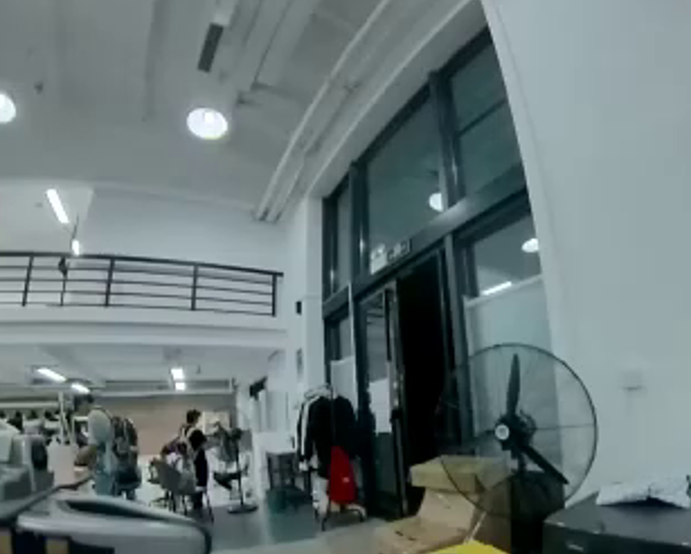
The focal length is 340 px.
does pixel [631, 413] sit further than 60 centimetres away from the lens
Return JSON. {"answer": true}
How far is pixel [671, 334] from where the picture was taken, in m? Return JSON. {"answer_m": 0.958}
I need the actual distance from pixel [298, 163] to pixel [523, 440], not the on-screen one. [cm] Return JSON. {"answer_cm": 516.8}
